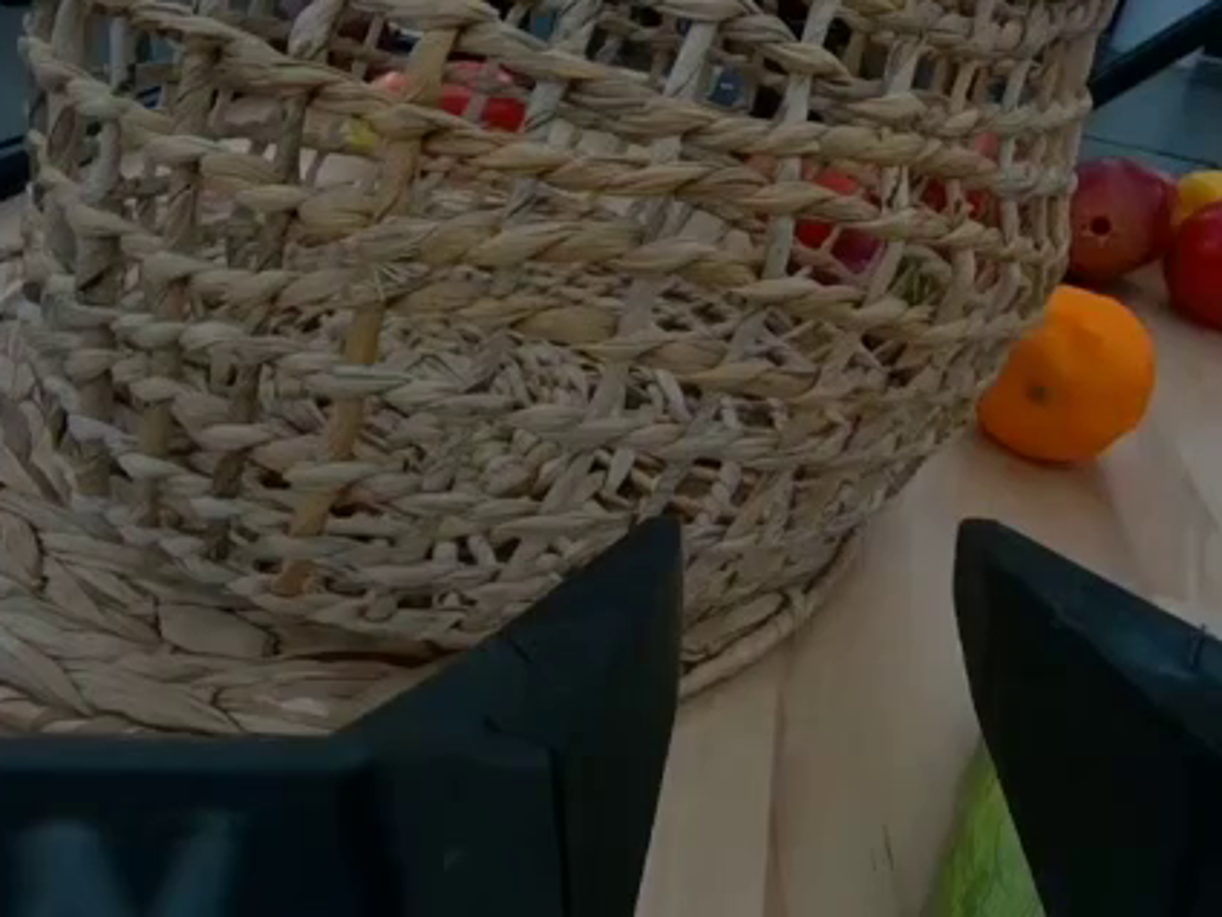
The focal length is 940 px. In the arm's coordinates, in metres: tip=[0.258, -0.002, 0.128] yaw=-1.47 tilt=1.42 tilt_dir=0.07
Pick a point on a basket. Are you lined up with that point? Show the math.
Basket: pixel (543, 235)
Where the gripper would land, going straight down: below the image
Error right in the image ≈ -0.051 m
Error up in the image ≈ 0.080 m
Image right, in the arm's axes = (cos(yaw), sin(yaw)) = (cos(-1.47), sin(-1.47)) = (0.101, -0.995)
Image up, in the arm's axes = (-sin(yaw), cos(yaw)) = (0.995, 0.101)
Move = error right × image right + error up × image up = -0.051 × (0.101, -0.995) + 0.080 × (0.995, 0.101) = (0.074, 0.059) m
New position = tip + move = (0.258, -0.002) + (0.074, 0.059) = (0.332, 0.057) m
Distance to move = √(0.074² + 0.059²) = 0.095 m
Lined up (within 0.02 m)? 0.095 ≥ 0.02, so no
